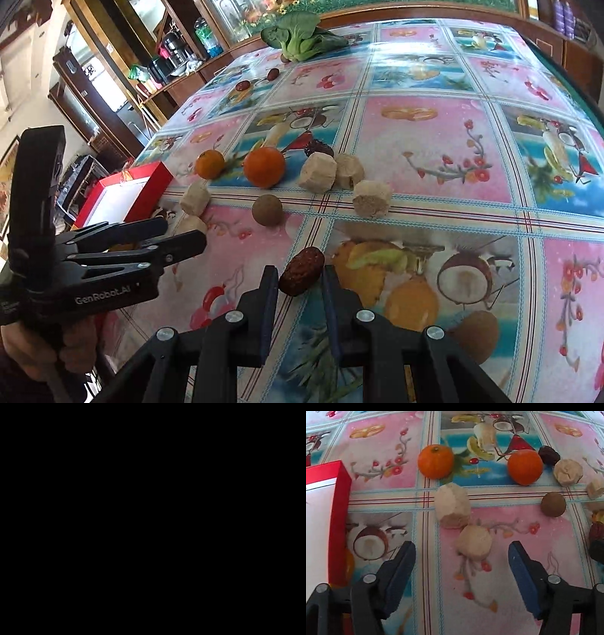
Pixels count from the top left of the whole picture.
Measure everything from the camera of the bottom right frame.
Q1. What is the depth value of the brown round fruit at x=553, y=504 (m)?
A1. Around 0.133 metres

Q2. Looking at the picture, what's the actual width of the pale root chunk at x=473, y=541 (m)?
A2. Around 0.025 metres

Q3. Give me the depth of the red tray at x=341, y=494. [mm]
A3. Around 127 millimetres

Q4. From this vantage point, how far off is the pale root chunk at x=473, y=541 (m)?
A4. Around 0.121 metres

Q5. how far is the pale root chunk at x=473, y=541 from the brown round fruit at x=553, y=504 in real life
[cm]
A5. Around 7.4 centimetres

